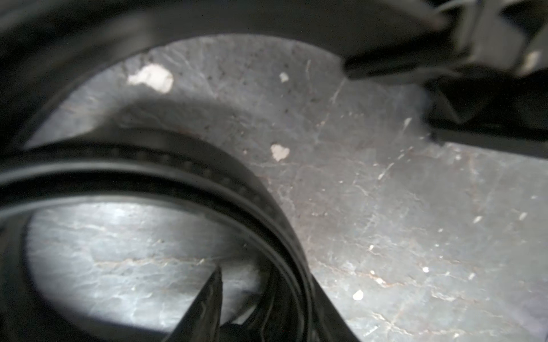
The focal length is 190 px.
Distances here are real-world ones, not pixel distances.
From the point at (74, 222) to the point at (423, 175) it is 16.1cm.
The point at (74, 222) is at a depth of 6.9cm.
The depth of the point at (465, 219) is 12.9cm.
